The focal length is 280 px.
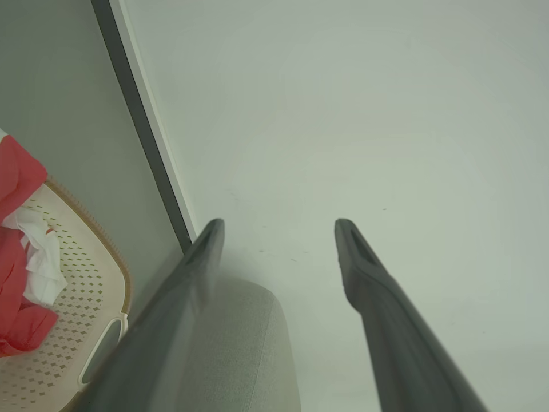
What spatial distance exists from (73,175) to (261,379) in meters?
0.552

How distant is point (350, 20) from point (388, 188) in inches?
13.89

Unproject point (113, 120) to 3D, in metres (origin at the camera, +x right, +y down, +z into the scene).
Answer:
(-0.351, -0.186, 0.610)

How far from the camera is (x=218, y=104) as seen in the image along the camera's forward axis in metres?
0.608

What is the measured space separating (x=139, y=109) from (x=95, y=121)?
0.316 feet

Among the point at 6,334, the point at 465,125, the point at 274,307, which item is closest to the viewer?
the point at 6,334

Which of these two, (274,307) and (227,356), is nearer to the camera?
(227,356)

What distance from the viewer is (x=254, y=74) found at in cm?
57.1

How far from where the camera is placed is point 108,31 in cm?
55.6

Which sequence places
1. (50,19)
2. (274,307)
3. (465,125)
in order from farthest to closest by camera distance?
1. (274,307)
2. (465,125)
3. (50,19)

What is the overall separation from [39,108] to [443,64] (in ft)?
2.348

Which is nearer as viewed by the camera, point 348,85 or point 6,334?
point 6,334

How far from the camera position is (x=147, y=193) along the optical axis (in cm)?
71.0

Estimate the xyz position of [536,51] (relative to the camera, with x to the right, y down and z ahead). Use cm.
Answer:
(47.3, -28.0, 48.0)

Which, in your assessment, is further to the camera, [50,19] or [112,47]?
[112,47]

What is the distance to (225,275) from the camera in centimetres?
85.1

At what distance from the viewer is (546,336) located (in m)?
0.769

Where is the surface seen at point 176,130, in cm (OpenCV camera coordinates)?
(-22.5, -17.2, 64.8)

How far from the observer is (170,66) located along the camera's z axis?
58.3 centimetres

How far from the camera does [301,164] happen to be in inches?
25.58

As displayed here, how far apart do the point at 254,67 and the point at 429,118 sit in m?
0.369

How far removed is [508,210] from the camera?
2.066 ft

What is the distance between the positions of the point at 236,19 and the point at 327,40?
17.6 centimetres
